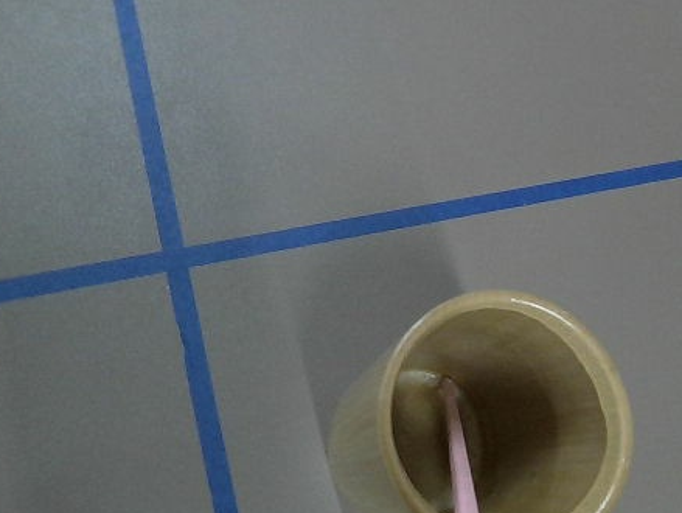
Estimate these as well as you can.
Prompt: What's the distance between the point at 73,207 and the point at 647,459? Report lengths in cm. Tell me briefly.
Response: Roughly 30.1 cm.

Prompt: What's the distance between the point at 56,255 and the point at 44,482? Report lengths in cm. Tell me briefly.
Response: Roughly 9.9 cm.

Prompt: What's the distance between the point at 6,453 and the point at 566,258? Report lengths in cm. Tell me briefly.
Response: Roughly 27.6 cm.

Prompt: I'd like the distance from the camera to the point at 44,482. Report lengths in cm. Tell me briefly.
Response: Depth: 30.6 cm.

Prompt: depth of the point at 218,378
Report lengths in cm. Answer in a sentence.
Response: The depth is 32.8 cm.

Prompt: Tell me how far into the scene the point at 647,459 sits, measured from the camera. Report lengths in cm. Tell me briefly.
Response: Roughly 34.3 cm.

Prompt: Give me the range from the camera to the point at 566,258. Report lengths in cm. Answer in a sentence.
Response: The depth is 37.0 cm.

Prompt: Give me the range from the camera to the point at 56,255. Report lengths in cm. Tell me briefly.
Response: Close to 33.5 cm.

